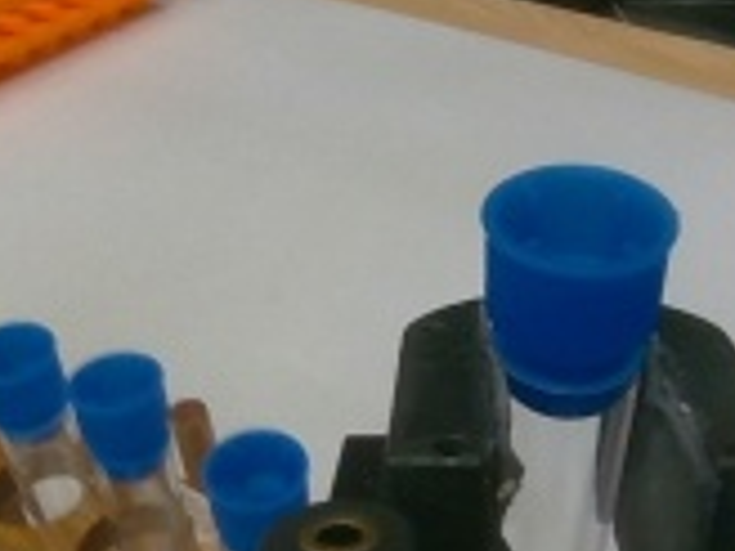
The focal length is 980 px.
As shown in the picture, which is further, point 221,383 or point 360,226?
point 360,226

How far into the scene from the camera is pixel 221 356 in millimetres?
367

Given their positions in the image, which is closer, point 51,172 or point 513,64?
point 51,172

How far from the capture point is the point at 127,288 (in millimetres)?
405

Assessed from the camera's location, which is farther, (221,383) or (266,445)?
(221,383)

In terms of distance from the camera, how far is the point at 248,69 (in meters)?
0.553

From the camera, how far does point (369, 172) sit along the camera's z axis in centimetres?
46.0

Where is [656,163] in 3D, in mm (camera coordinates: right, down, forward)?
(135, -52, 445)

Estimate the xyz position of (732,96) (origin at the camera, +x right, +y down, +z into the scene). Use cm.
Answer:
(20.1, -9.9, 52.5)

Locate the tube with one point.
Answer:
[566,468]

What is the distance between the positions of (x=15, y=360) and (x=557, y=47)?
1.553 ft

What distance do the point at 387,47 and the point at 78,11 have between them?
179 millimetres

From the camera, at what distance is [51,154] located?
1.628ft

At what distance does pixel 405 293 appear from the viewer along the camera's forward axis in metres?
0.387

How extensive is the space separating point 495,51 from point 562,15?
0.342 feet

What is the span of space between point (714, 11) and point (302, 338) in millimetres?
1890

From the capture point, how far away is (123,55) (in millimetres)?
579

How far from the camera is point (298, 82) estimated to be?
536mm
